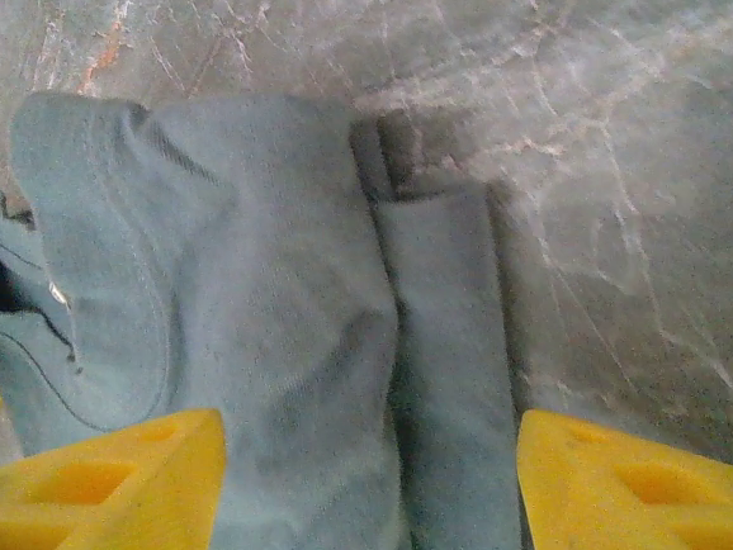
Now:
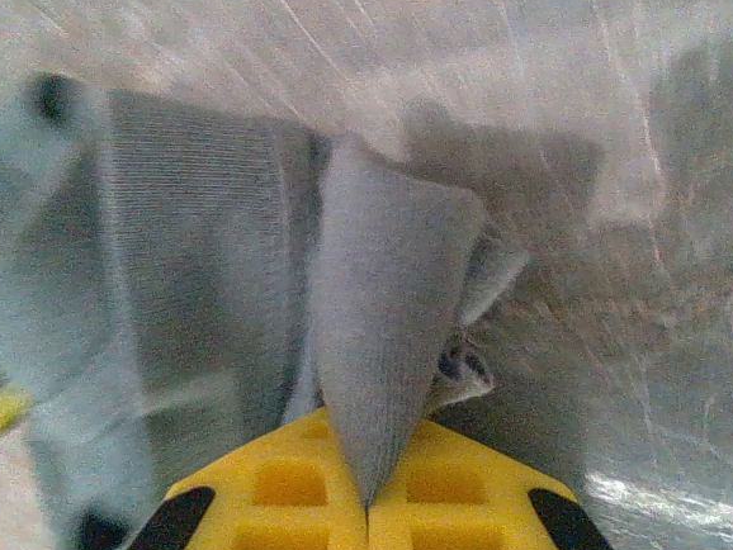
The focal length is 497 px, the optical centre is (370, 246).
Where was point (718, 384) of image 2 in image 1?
[601, 207]
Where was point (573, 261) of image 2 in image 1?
[470, 107]
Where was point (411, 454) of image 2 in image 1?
on the gripper
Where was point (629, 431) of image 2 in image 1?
[529, 273]
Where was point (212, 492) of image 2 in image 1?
on the gripper
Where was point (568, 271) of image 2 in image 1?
[466, 118]
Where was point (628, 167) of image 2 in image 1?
[509, 3]
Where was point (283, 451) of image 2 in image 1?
on the gripper
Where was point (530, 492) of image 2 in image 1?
on the gripper
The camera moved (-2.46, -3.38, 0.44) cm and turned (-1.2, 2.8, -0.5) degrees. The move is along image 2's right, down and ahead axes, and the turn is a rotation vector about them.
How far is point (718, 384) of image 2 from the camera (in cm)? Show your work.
Match in image 1: (601, 207)
Lens distortion: small
Without the rotation = (601, 207) rotated by (1.2, -2.8, 0.5) degrees = (573, 199)
Parallax in y = 199 − 384 = -185 px
Pixels from centre = 199 − 246 = -47 px
Depth = (focal length × move down − pixels from centre × move ahead) ÷ parallax = (497 × (-3.38) − (-47) × 0.44) ÷ (-185) = (-1679.86 − (-20.68)) ÷ (-185) = -1659.18 ÷ (-185) = 9.0 cm
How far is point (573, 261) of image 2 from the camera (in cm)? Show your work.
Match in image 1: (470, 107)
Lens distortion: small
Without the rotation = (470, 107) rotated by (1.2, -2.8, 0.5) degrees = (447, 98)
Parallax in y = 98 − 261 = -163 px
Pixels from centre = 98 − 246 = -148 px
Depth = (focal length × move down − pixels from centre × move ahead) ÷ parallax = (497 × (-3.38) − (-148) × 0.44) ÷ (-163) = (-1679.86 − (-65.12)) ÷ (-163) = -1614.74 ÷ (-163) = 9.9 cm
